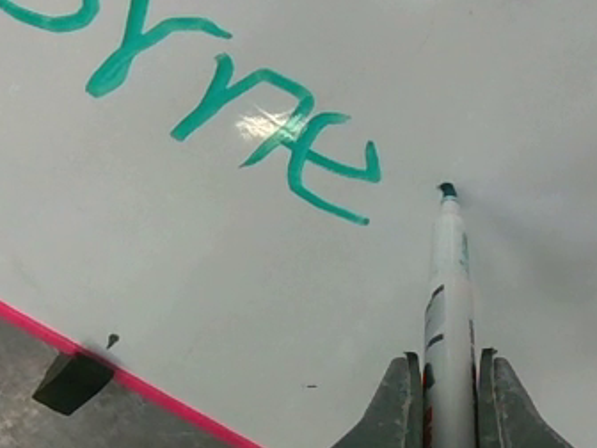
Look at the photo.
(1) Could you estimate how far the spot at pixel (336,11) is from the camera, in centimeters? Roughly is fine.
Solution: It's 17 cm away.
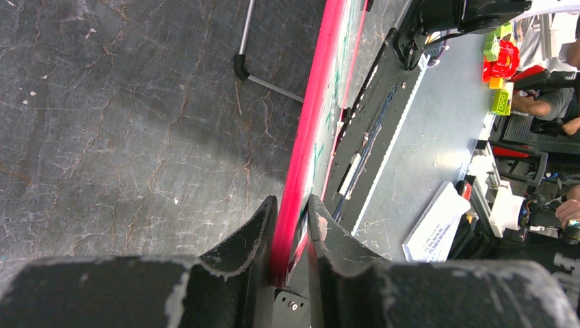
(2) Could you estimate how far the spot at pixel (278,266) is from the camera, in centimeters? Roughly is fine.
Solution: It's 11 cm away.
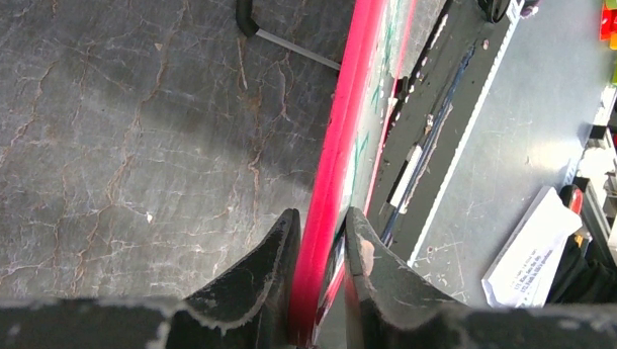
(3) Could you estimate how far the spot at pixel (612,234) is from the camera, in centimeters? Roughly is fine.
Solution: It's 94 cm away.
